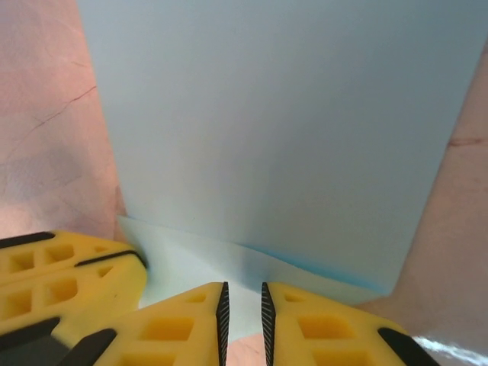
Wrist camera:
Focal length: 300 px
### Give me the fingertip distance to the paper near (185, 261).
It measures 3.1 cm.

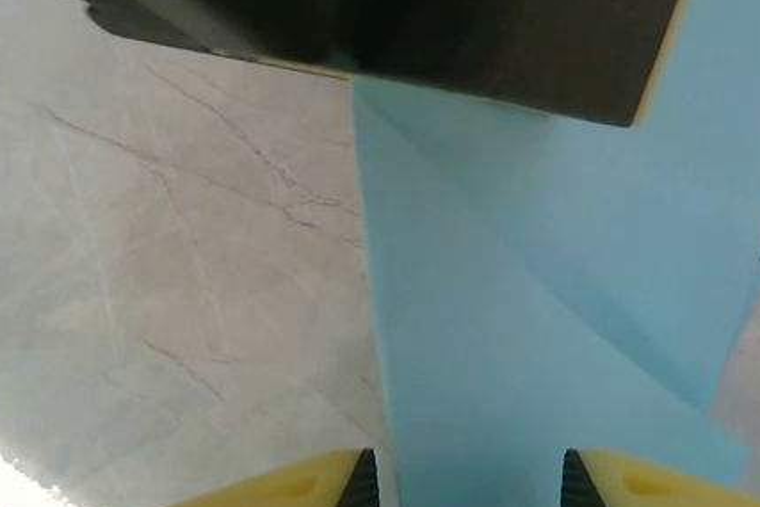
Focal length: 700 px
### Give me the fingertip distance to the blue paper near (643, 223).
It measures 6.9 cm.

